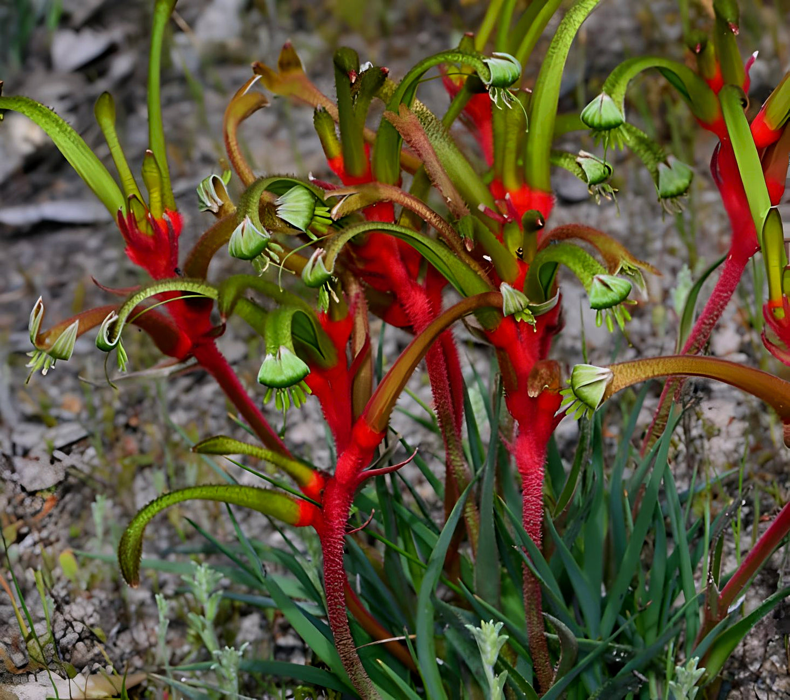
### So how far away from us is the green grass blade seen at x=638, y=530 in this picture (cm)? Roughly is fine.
43 cm

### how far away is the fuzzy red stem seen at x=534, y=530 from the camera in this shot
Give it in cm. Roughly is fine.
40 cm

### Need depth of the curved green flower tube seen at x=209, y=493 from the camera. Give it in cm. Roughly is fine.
37 cm

